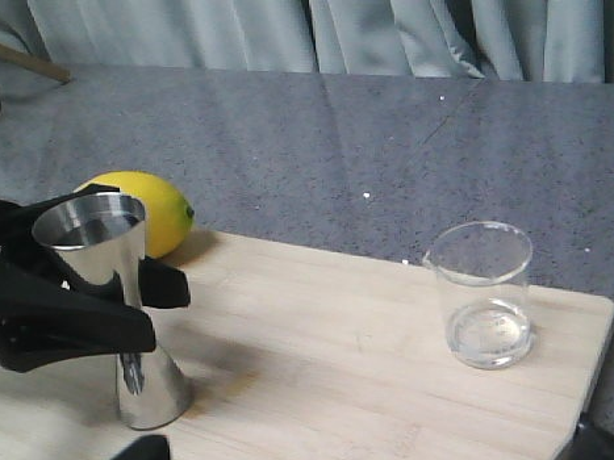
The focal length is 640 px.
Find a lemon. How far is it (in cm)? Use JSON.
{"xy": [170, 213], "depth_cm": 43.1}
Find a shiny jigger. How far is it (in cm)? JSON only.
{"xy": [94, 233], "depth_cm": 29.9}
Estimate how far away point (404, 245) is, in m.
0.46
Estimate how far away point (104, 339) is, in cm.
30.1
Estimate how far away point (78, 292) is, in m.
0.29
